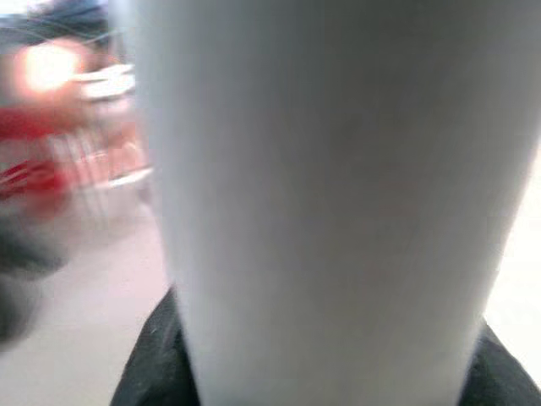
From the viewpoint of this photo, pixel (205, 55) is 43 millimeters away.
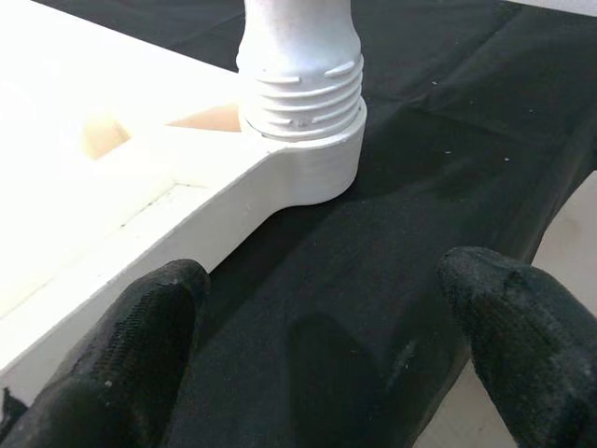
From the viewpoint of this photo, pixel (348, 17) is 169 millimeters away.
